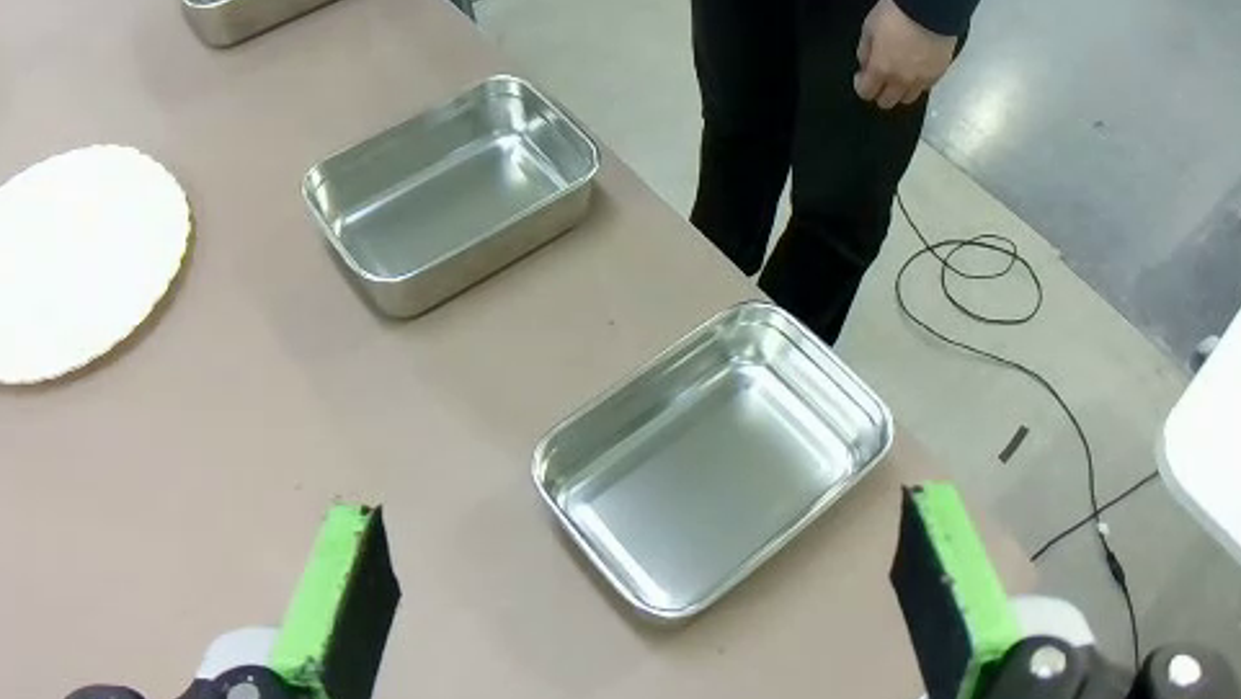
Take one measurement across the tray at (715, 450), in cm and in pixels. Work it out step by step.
Real size ~ 18.5 cm
Edges: (589, 554), (832, 351)
Size in pixels = sqrt((832 - 589)**2 + (554 - 351)**2) = 317 px
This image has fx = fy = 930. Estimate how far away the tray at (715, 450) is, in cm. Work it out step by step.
Depth = focal length * real size / size in pixels = 930 * 18.5 / 317 = 54.3 cm
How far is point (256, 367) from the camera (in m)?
0.583
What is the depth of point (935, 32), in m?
0.744
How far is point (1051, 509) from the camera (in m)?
1.421
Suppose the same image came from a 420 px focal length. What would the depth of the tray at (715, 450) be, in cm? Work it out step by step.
Depth = focal length * real size / size in pixels = 420 * 18.5 / 317 = 24.5 cm
